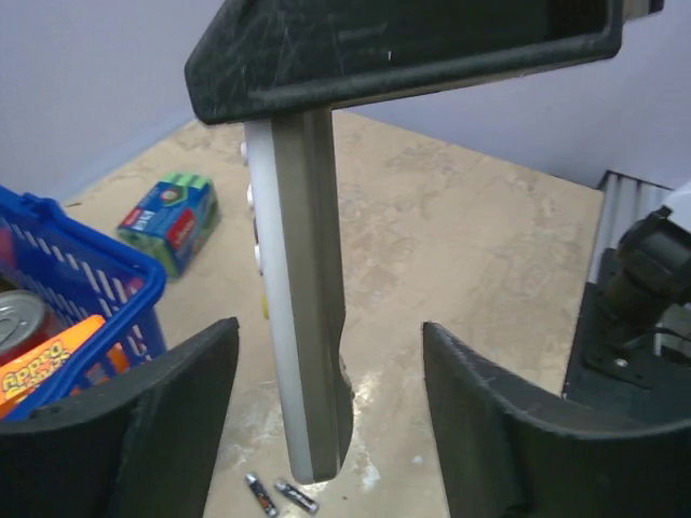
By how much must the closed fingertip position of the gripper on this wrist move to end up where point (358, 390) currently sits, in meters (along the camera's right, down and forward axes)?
(0.015, 0.109, 0.290)

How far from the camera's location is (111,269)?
0.954 ft

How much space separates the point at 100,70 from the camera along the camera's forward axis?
0.624 metres

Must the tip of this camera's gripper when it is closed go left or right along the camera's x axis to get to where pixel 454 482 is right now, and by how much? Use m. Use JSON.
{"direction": "right", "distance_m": 0.033}

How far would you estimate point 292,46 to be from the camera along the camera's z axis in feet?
0.268

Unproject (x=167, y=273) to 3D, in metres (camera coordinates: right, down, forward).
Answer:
(-0.227, 0.014, 0.516)

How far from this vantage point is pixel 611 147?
2.184 ft

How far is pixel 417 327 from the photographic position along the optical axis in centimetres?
49.1

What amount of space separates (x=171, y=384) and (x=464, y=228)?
557 millimetres

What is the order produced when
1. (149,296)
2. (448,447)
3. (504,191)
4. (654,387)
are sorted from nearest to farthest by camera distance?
1. (448,447)
2. (149,296)
3. (654,387)
4. (504,191)

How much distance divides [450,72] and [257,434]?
398 mm

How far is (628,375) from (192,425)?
488mm

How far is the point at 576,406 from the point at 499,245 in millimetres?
533

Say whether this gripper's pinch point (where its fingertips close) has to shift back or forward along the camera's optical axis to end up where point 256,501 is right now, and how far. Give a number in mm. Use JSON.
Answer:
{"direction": "forward", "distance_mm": 218}

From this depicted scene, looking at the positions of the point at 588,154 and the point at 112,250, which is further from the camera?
the point at 588,154

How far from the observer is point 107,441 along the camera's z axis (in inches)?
2.67

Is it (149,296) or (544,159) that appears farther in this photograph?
(544,159)

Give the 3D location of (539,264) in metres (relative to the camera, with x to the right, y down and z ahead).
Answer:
(0.252, 0.003, 0.564)

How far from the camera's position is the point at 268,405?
16.71 inches

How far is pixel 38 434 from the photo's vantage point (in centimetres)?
5.3

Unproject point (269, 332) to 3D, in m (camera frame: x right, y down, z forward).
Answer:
(-0.095, 0.080, 0.480)

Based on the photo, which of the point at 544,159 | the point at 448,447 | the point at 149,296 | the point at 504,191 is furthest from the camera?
the point at 544,159

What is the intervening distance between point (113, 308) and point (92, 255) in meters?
0.057

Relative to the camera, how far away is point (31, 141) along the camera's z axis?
1.891 feet

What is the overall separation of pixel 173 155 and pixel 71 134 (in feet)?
0.471

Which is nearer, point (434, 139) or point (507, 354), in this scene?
point (507, 354)

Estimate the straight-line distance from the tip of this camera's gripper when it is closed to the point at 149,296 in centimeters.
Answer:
16.0
